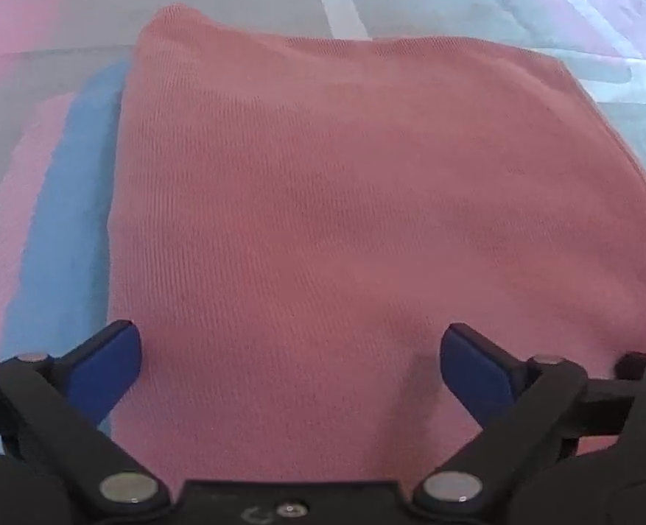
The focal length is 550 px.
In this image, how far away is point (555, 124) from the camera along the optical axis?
25.4cm

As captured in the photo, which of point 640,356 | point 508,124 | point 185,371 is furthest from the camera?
point 508,124

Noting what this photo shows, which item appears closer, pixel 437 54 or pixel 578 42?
pixel 437 54

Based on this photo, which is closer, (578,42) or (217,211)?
(217,211)

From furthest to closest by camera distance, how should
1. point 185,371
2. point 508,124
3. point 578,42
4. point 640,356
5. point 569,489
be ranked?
point 578,42 > point 508,124 > point 640,356 > point 185,371 > point 569,489

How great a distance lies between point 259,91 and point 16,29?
0.24m

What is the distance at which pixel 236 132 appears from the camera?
0.22 meters

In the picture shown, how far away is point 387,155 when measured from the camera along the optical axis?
0.22 metres

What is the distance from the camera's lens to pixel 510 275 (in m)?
0.20

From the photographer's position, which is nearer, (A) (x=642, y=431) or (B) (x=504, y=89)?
(A) (x=642, y=431)

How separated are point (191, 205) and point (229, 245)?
0.02 meters

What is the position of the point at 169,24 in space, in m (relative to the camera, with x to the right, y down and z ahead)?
(-0.089, -0.136, 0.286)

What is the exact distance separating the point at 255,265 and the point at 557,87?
20.8 cm

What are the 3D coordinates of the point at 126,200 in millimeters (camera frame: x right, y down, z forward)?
(-74, -23, 198)

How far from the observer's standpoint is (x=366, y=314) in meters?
0.18

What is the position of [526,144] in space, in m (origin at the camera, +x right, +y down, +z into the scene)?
(0.098, -0.054, 0.246)

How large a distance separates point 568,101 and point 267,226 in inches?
7.47

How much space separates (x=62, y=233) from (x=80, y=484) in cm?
19.8

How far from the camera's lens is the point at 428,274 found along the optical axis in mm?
190

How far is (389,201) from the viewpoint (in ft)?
0.68

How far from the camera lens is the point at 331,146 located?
8.59 inches

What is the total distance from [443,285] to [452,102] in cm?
11.7

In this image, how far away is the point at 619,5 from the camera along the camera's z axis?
1.428ft
